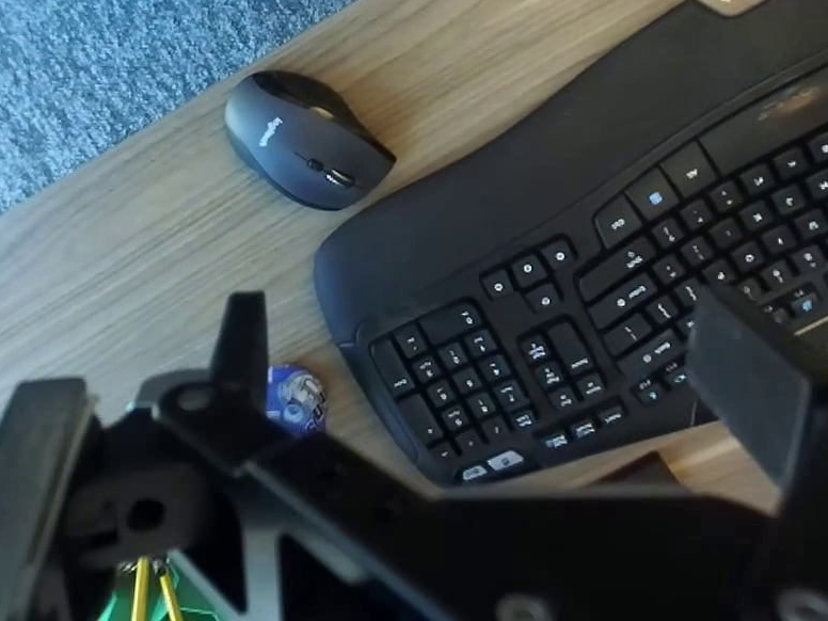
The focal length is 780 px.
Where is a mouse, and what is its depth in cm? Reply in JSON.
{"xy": [302, 142], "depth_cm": 45.6}
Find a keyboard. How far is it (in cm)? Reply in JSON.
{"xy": [776, 155], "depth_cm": 44.0}
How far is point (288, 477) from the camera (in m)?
0.09
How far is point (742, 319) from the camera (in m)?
0.14
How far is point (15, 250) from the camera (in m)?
0.53
